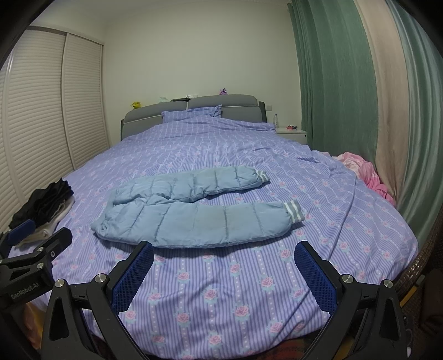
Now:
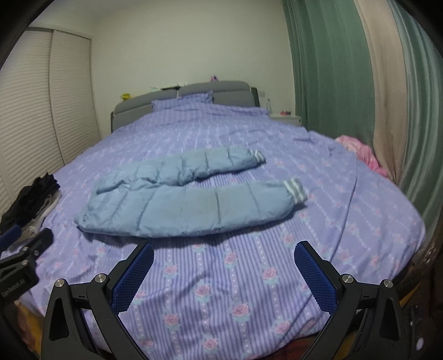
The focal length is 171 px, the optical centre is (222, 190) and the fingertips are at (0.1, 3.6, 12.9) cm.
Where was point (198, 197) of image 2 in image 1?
[208, 214]
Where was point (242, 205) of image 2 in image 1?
[247, 223]
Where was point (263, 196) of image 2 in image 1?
[265, 216]
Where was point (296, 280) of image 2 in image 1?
[289, 288]
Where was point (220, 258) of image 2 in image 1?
[226, 267]
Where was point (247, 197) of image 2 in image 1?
[252, 217]
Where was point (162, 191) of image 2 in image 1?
[176, 206]
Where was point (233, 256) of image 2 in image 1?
[238, 266]
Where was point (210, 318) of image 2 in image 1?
[216, 317]
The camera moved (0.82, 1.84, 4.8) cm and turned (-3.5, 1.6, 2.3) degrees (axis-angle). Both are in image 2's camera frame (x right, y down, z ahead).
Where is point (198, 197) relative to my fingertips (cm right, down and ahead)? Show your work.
Same point in image 1: (208, 214)
Lens distortion: small
With the camera's turn undone = (208, 214) rotated by (3.5, -1.6, -2.3) degrees = (204, 204)
Disparity in y = 204 - 197 = 7 px, too small to triangulate
Estimated depth ≈ 33.5 cm
Right of the camera = (x - centre x) · depth / focal length = (198 - 222) · 33.5 / 171 = -4.7 cm
Down from the camera = (y - centre y) · depth / focal length = (197 - 190) · 33.5 / 171 = 1.4 cm
From the fingertips = (right, down, depth) - fingertips = (-4.7, 1.4, 33.5) - (0.1, 3.6, 12.9) = (-4.8, -2.2, 20.6) cm
Between the fingers? no
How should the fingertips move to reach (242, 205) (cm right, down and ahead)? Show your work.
Same point in image 1: (247, 223)
Lens distortion: small
With the camera's turn undone = (247, 223) rotated by (3.5, -1.6, -2.3) degrees = (243, 211)
Disparity in y = 211 - 205 = 6 px, too small to triangulate
Estimated depth ≈ 30.0 cm
Right of the camera = (x - centre x) · depth / focal length = (242 - 222) · 30.0 / 171 = 3.5 cm
Down from the camera = (y - centre y) · depth / focal length = (205 - 190) · 30.0 / 171 = 2.6 cm
From the fingertips = (right, down, depth) - fingertips = (3.5, 2.6, 30.0) - (0.1, 3.6, 12.9) = (3.4, -1.0, 17.1) cm
Between the fingers? no
